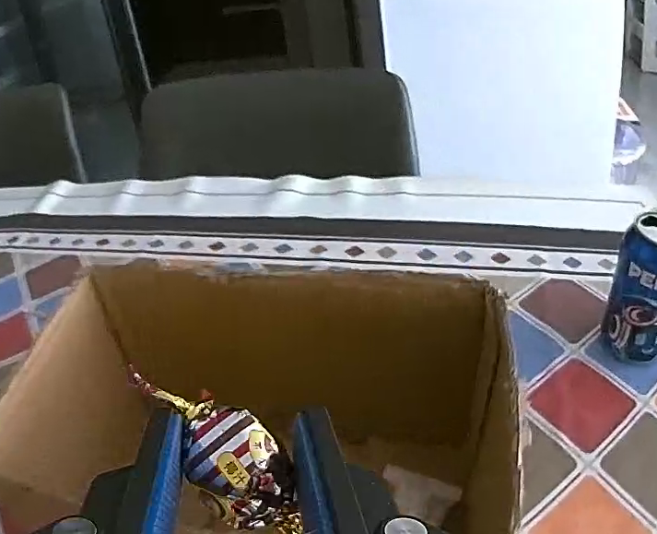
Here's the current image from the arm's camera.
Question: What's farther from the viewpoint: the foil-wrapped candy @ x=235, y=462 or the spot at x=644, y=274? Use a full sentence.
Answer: Out of the foil-wrapped candy @ x=235, y=462 and the spot at x=644, y=274, the one further from the camera is the spot at x=644, y=274.

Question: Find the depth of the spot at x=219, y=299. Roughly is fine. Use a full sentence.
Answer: The z-distance from the camera to the spot at x=219, y=299 is 31 centimetres.

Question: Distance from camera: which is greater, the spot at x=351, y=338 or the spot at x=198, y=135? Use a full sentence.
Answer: Of the two, the spot at x=351, y=338 and the spot at x=198, y=135, the farther is the spot at x=198, y=135.

